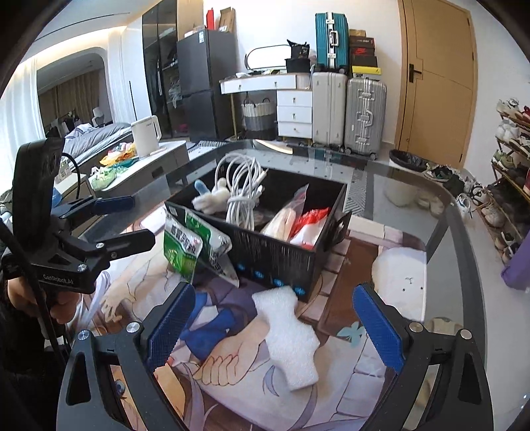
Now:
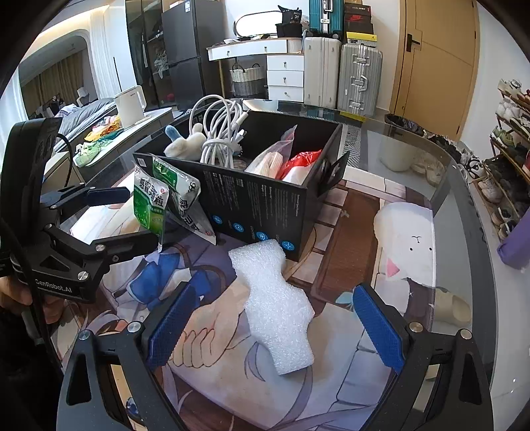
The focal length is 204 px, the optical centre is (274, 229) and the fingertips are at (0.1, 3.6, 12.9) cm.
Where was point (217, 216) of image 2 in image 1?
[240, 264]
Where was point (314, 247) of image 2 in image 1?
[320, 291]
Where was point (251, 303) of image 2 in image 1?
[271, 335]
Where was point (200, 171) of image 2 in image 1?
[230, 229]
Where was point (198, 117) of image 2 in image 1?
[221, 170]
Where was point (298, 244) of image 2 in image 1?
[308, 289]
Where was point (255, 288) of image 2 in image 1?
[274, 324]
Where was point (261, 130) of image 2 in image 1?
[277, 186]
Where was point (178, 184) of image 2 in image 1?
[211, 239]
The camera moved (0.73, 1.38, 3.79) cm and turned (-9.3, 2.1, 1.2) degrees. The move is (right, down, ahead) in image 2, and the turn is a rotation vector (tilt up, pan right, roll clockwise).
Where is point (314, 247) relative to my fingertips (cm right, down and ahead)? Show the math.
Same point in image 1: (320, 291)
Lens distortion: small
With the camera's turn undone = (320, 291) rotated by (9.3, -2.1, -1.2) degrees = (312, 255)
Parallax in y = 255 − 247 = 8 px, too small to triangulate
Depth by eye ≈ 17.1 cm
Right of the camera = (x − centre x) × depth ÷ focal length = (314 − 274) × 17.1 ÷ 204 = 3.4 cm
Down from the camera = (y − centre y) × depth ÷ focal length = (247 − 229) × 17.1 ÷ 204 = 1.5 cm
From the fingertips = (right, down, depth) − fingertips = (3.4, 1.5, 17.1) − (0.1, 3.6, 12.9) = (3.3, -2.1, 4.2) cm
Between the fingers? no
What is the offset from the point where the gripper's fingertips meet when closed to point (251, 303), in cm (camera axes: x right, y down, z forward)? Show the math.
Same point in image 1: (271, 335)
Lens distortion: significant, but it mostly cancels in the depth
With the camera's turn undone = (271, 335) rotated by (9.3, -2.1, -1.2) degrees = (266, 296)
Parallax in x = 266 − 251 = 15 px
Pixels from centre = 266 − 274 = -8 px
Depth = (focal length × move right − pixels from centre × move ahead) ÷ parallax = (204 × 0.73 − (-8) × 3.79) ÷ 15 = (148.92 − (-30.32)) ÷ 15 = 179.24 ÷ 15 = 11.9 cm
Right of the camera ≈ -1.4 cm
Down from the camera ≈ 4.6 cm
From the fingertips = (right, down, depth) − fingertips = (-1.4, 4.6, 11.9) − (0.1, 3.6, 12.9) = (-1.5, 1.0, -1.0) cm
Between the fingers? yes
